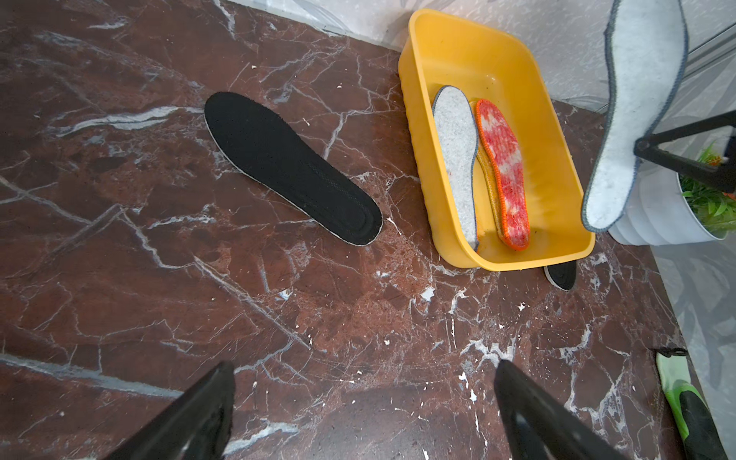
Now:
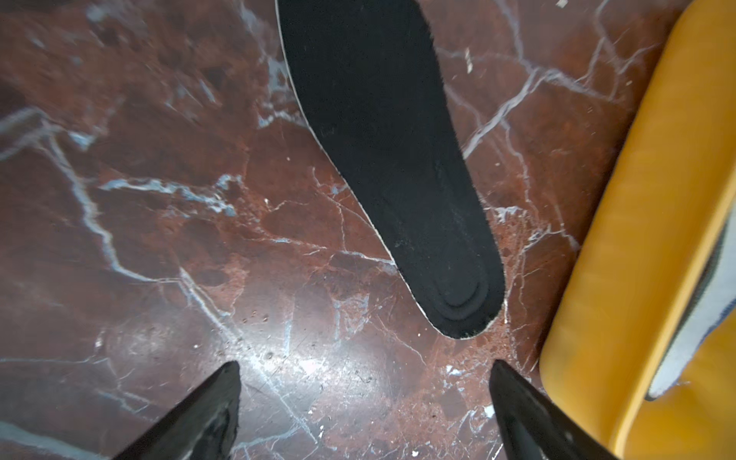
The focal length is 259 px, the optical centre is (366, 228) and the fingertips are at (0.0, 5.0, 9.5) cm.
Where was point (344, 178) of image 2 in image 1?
[266, 186]
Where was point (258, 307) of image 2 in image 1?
[242, 266]
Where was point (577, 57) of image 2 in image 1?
[360, 101]
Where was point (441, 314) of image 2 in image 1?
[351, 236]
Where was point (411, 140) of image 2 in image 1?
[291, 158]
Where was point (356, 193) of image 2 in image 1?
[276, 190]
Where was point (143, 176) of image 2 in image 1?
[167, 217]
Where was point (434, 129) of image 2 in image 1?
[300, 150]
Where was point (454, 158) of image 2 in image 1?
[317, 159]
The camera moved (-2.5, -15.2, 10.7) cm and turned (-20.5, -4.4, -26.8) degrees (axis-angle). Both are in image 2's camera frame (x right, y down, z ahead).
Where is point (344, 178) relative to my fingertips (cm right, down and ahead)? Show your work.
Match in image 1: (266, 186)
Lens distortion: small
With the camera's turn undone = (266, 186) rotated by (20.5, 4.4, 26.8) degrees = (330, 41)
Disparity in y = 41 - 178 = -137 px
Pixels from centre = 41 - 228 = -187 px
Depth = (focal length × move down - pixels from centre × move ahead) / disparity = (259 × (-15.2) - (-187) × 10.7) / (-137) = (-3936.8 - (-2000.9)) / (-137) = -1935.9 / (-137) = 14.1 cm
Right of the camera ≈ -1.2 cm
Down from the camera ≈ -2.5 cm
From the fingertips = (right, down, depth) - fingertips = (-1.2, -2.5, 14.1) - (0.0, 5.0, 9.5) = (-1.2, -7.5, 4.6) cm
Would closing now pinch that exact spot? no
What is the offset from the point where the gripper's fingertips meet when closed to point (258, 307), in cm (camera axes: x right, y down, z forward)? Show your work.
Match in image 1: (242, 266)
Lens distortion: small
With the camera's turn undone = (242, 266) rotated by (20.5, 4.4, 26.8) degrees = (278, 119)
Disparity in y = 119 - 307 = -188 px
Pixels from centre = 119 - 228 = -109 px
Depth = (focal length × move down - pixels from centre × move ahead) / disparity = (259 × (-15.2) - (-109) × 10.7) / (-188) = (-3936.8 - (-1166.3)) / (-188) = -2770.5 / (-188) = 14.7 cm
Right of the camera ≈ -6.1 cm
Down from the camera ≈ 4.2 cm
From the fingertips = (right, down, depth) - fingertips = (-6.1, 4.2, 14.7) - (0.0, 5.0, 9.5) = (-6.1, -0.8, 5.2) cm
Would closing now pinch that exact spot? no
